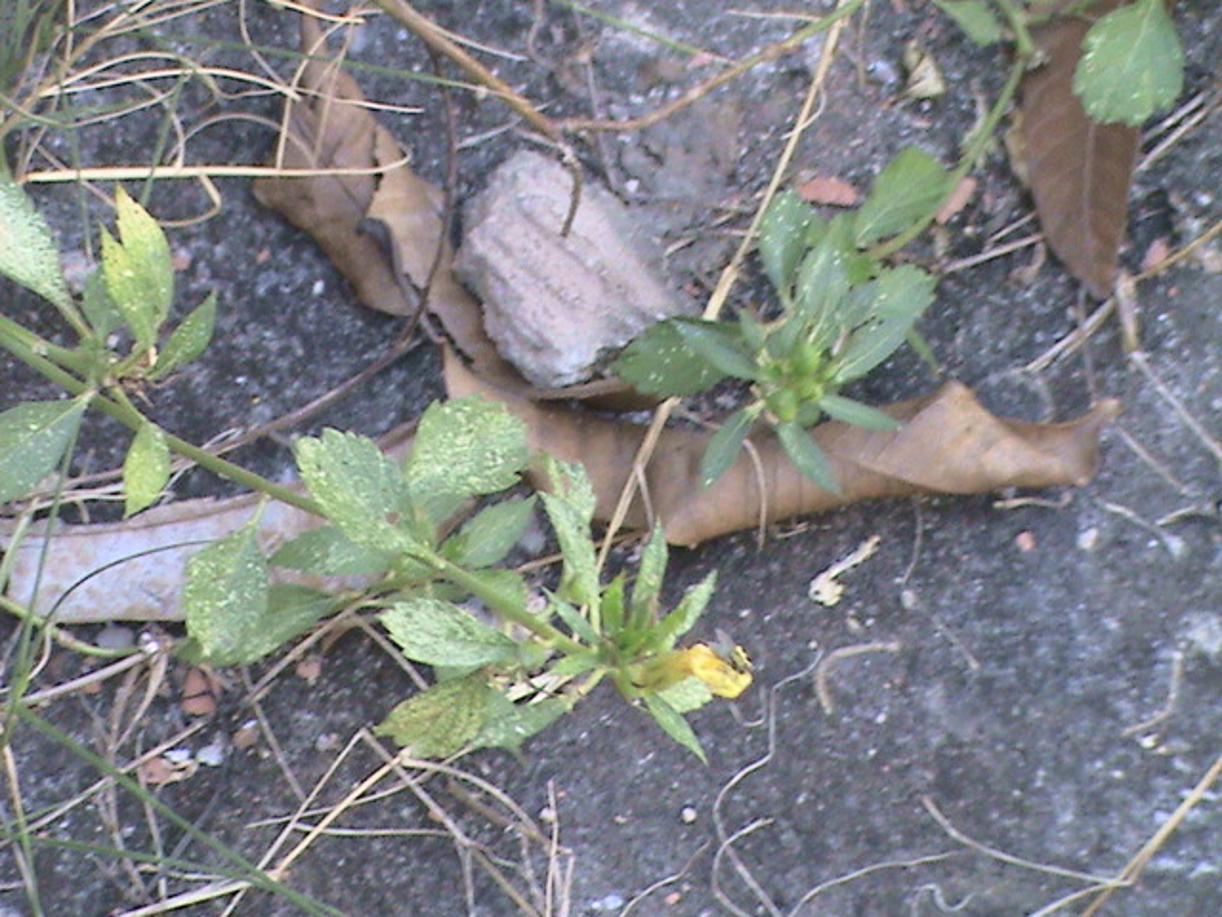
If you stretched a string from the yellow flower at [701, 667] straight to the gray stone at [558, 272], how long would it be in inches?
Straight line: 5.8 in.
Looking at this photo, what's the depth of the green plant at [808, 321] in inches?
18.2 in from the camera.
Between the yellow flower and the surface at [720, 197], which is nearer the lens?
The yellow flower is in front.
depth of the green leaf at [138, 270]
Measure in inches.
Somewhere near 16.1 in.
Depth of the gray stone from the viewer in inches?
19.8 in from the camera.
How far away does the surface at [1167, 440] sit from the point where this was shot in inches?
19.3 in or so.
